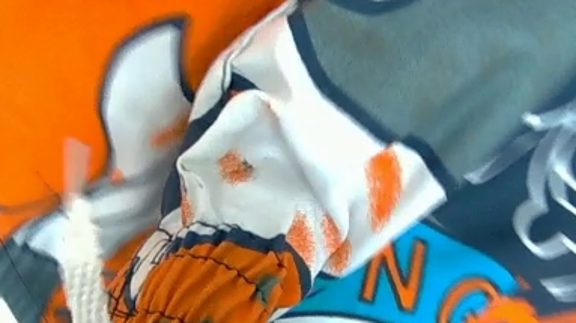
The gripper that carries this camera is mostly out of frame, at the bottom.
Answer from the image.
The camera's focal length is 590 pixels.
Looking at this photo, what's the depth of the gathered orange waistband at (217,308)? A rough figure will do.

108 mm.

